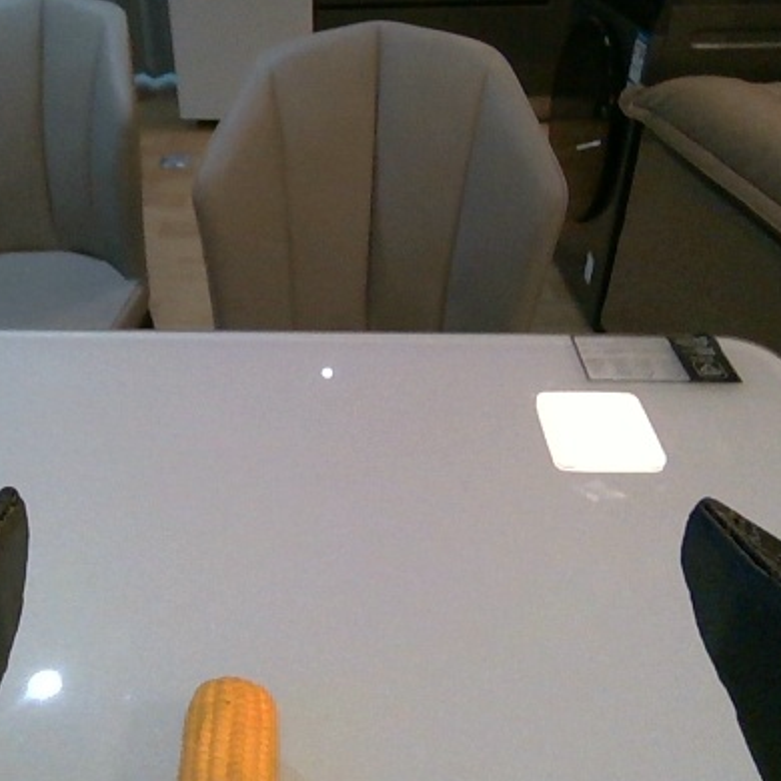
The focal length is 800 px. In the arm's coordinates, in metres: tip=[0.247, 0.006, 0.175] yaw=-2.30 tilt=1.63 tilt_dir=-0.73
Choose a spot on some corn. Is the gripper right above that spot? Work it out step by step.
Corn: at (231, 743)
Where the gripper would land: below the picture
Gap right in the picture ≈ -0.045 m
Gap up in the picture ≈ 0.165 m
Picture right, in the arm's axes = (cos(yaw), sin(yaw)) = (cos(-2.30), sin(-2.30)) = (-0.666, -0.746)
Picture up, in the arm's axes = (-sin(yaw), cos(yaw)) = (0.746, -0.666)
Move = gap right * picture right + gap up * picture up = -0.045 * (-0.666, -0.746) + 0.165 * (0.746, -0.666) = (0.153, -0.076) m
Goal = tip + move = (0.247, 0.006) + (0.153, -0.076) = (0.400, -0.070) m
Length of the move = sqrt(0.153^2 + (-0.076)^2) = 0.171 m
Lined up (within 0.02 m)? 0.171 >= 0.02, so no
